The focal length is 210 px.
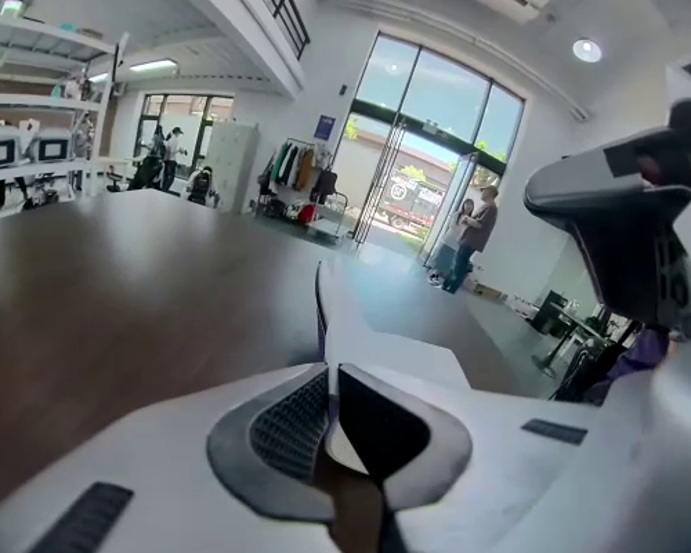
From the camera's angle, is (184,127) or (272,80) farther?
(184,127)

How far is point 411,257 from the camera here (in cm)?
433.6

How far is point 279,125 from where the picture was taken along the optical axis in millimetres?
3142

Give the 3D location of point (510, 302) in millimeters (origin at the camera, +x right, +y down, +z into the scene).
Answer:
(3793, 624, 4140)

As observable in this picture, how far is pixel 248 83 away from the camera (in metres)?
2.740

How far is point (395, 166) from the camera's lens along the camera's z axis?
3.691m

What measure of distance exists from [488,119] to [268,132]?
14.158 ft

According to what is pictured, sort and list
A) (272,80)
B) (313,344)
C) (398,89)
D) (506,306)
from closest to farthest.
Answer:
(313,344), (272,80), (398,89), (506,306)

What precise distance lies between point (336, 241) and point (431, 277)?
175.3cm

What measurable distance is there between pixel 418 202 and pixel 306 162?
2.331 metres

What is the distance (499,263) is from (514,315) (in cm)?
112.9

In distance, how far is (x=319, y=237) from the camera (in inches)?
136.56

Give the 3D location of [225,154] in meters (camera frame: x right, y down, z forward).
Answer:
(-2.125, -2.191, 3.024)

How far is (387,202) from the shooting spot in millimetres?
3999

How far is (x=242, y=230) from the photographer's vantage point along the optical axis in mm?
536

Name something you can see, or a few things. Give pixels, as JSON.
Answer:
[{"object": "thin white leaf", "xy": [337, 317]}]

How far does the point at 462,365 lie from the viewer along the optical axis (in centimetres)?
35.1

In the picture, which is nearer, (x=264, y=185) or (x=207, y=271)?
(x=207, y=271)
